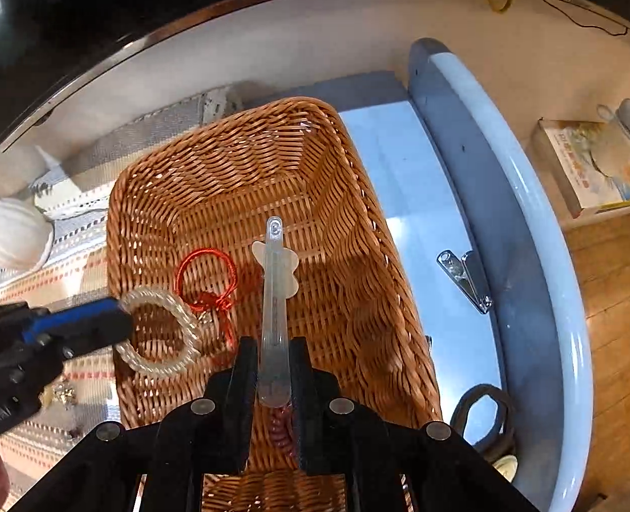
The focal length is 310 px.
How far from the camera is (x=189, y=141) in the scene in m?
0.222

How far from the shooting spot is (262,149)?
0.244 metres

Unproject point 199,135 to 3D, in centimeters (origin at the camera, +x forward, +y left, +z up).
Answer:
(22.1, 8.9, 9.6)

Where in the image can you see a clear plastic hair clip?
(275, 283)

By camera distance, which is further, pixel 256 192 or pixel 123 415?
pixel 256 192

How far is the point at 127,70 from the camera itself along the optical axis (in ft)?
0.774

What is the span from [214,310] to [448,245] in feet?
0.608

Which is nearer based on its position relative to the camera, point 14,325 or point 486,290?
point 14,325

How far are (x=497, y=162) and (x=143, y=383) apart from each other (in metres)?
0.271

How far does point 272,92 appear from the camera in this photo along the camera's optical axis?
12.23 inches

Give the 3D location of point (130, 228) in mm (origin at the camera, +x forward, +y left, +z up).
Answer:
(218, 146, 23)

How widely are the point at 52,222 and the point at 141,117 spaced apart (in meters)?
0.207

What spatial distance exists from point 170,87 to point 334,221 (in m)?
0.234

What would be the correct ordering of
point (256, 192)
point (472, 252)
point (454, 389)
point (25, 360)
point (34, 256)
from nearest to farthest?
point (25, 360) < point (454, 389) < point (472, 252) < point (256, 192) < point (34, 256)

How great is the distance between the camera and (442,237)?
232 millimetres

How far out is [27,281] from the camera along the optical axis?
0.308m

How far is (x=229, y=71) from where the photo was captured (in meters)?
0.275

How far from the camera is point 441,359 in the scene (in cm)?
20.2
